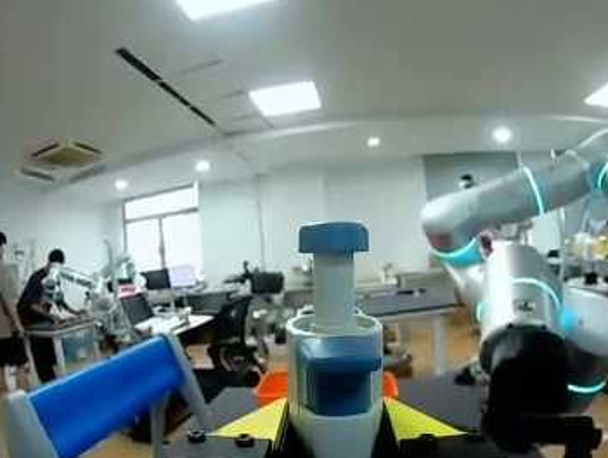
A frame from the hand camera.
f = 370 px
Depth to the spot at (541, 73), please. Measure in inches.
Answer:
111.9 inches
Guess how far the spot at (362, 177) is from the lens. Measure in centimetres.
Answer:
543.4 centimetres
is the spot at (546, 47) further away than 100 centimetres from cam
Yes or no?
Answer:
yes
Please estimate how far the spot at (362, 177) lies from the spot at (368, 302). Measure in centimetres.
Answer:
330.2 centimetres
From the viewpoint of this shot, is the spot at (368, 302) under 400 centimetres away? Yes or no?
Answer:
yes
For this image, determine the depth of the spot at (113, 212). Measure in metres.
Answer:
5.990 metres
